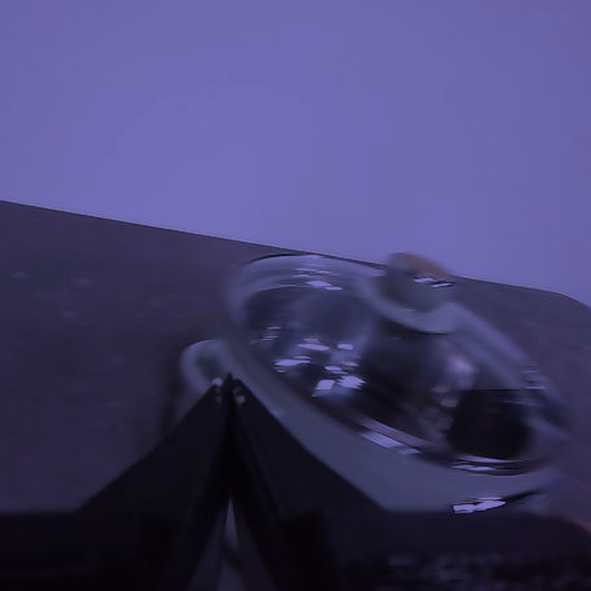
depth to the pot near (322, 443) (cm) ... 31
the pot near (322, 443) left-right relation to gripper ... right
